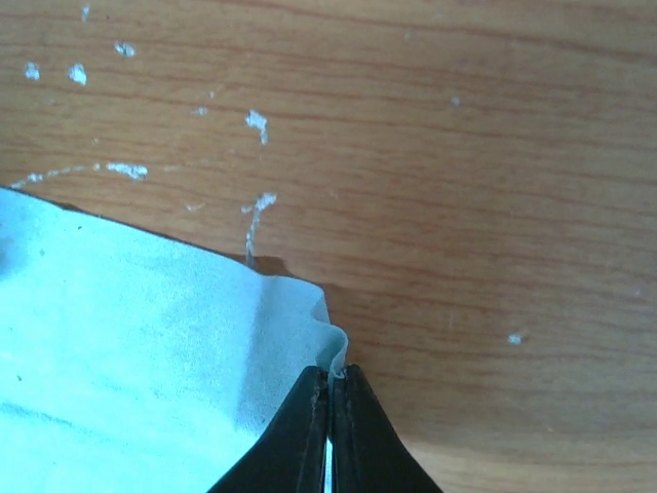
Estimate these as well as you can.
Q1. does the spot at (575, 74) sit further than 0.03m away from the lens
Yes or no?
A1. yes

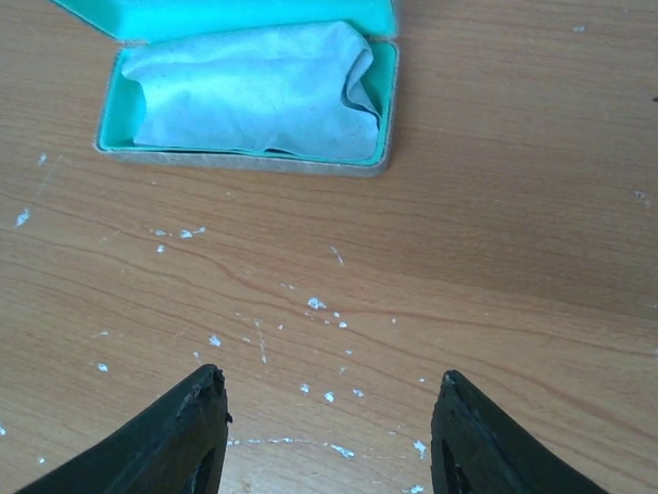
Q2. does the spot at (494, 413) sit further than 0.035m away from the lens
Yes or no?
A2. yes

